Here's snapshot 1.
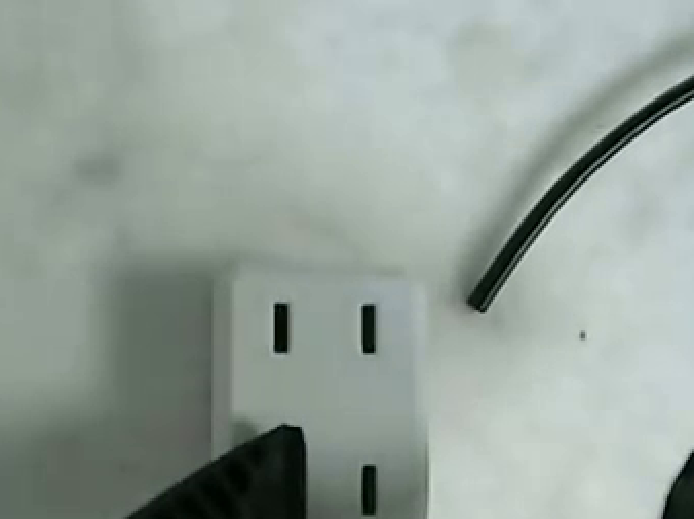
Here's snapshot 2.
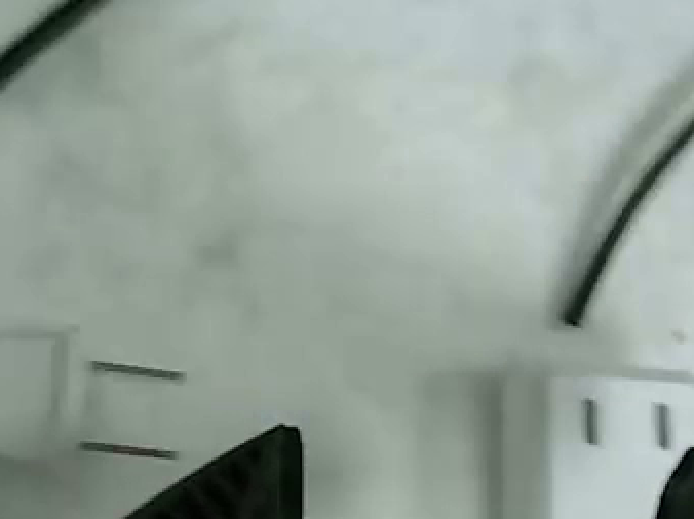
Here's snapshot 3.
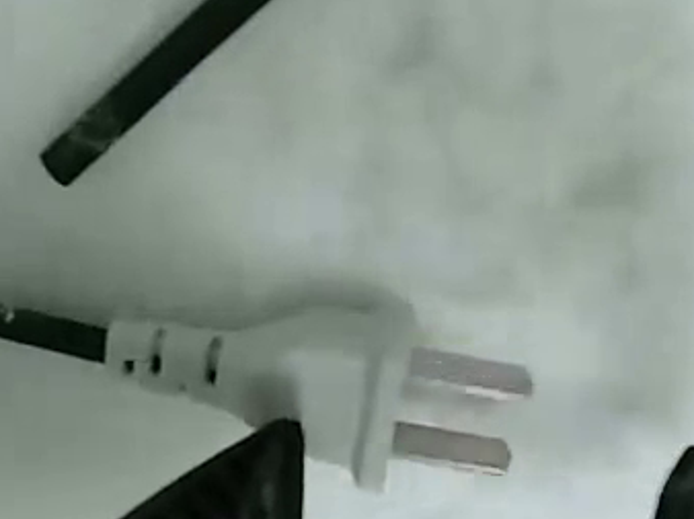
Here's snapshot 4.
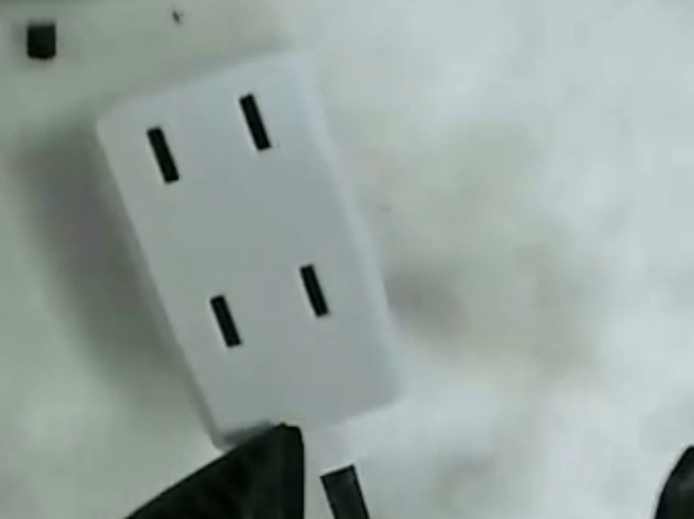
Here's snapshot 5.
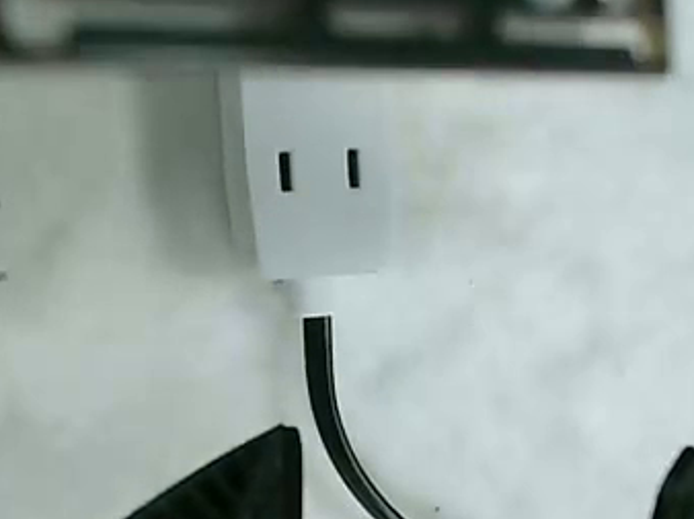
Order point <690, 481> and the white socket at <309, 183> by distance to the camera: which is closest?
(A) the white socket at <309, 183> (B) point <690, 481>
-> (B) point <690, 481>
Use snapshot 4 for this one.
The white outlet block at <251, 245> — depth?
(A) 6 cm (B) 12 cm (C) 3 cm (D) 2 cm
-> (B) 12 cm
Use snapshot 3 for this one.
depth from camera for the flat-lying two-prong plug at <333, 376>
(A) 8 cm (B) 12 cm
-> (B) 12 cm
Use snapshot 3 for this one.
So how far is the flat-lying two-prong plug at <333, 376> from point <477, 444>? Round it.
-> 2 cm
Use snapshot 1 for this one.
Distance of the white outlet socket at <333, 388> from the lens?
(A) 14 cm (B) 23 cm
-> (A) 14 cm
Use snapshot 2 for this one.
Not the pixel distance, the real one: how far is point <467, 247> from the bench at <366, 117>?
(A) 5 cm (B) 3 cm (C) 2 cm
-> (B) 3 cm
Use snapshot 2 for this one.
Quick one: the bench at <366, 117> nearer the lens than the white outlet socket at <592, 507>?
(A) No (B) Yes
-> (A) No
